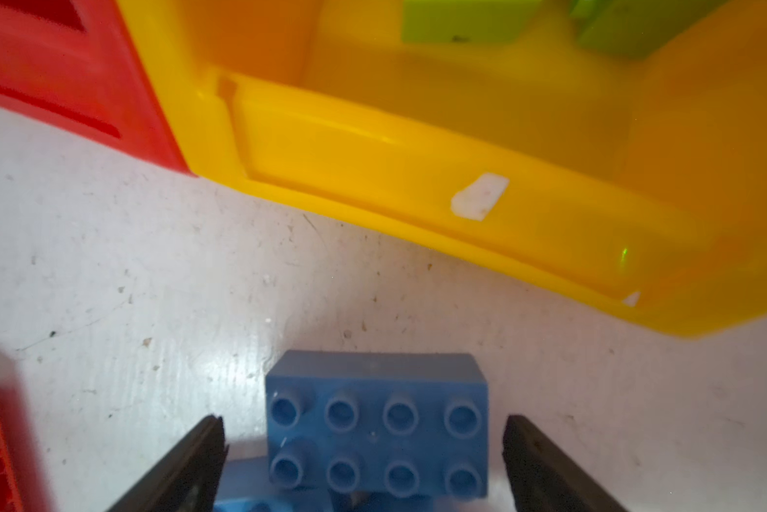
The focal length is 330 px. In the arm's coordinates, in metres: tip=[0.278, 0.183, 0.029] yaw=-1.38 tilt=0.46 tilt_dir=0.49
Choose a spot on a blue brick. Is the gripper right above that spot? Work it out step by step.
Blue brick: at (376, 432)
Spot straight below the gripper: (358, 428)
Error right in the picture ≈ 0.005 m
Error up in the picture ≈ 0.000 m
Picture right, in the arm's axes = (cos(yaw), sin(yaw)) = (cos(-1.38), sin(-1.38)) = (0.190, -0.982)
Picture up, in the arm's axes = (-sin(yaw), cos(yaw)) = (0.982, 0.190)
Move = error right · picture right + error up · picture up = 0.005 · (0.190, -0.982) + 0.000 · (0.982, 0.190) = (0.001, -0.005) m
Target = tip + move = (0.278, 0.183) + (0.001, -0.005) = (0.279, 0.178) m
Distance to move = √(0.001² + (-0.005)²) = 0.005 m
Lined up (within 0.02 m)? 0.005 < 0.02, so yes
